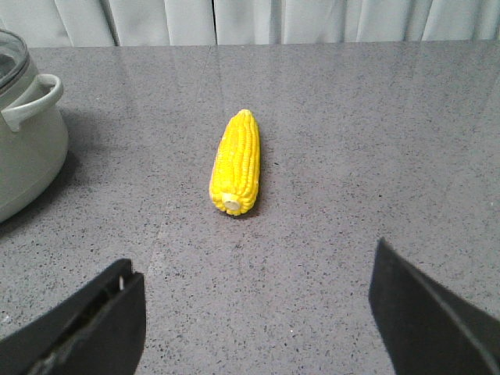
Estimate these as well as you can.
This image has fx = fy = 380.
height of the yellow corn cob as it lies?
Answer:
approximately 4.7cm
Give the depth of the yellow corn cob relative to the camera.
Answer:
approximately 38.8cm
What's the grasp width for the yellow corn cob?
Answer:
approximately 4.9cm
